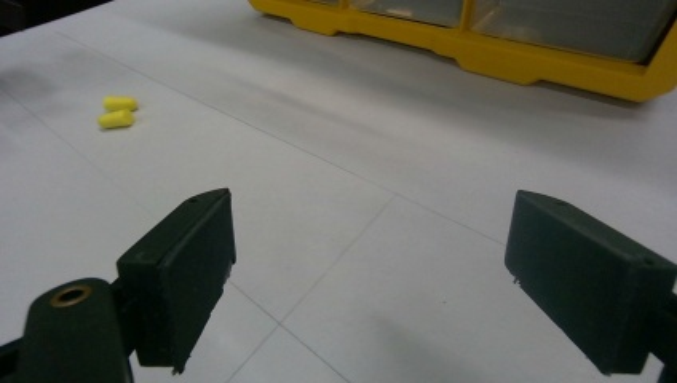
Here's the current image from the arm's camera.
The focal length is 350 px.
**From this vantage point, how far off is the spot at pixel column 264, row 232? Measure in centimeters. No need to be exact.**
Maybe 19 cm.

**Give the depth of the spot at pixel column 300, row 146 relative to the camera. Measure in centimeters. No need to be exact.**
The camera is 24 cm from the spot at pixel column 300, row 146.

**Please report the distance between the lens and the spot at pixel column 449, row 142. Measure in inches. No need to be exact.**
I'd say 9 in.

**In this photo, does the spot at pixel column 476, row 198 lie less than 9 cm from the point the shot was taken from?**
no

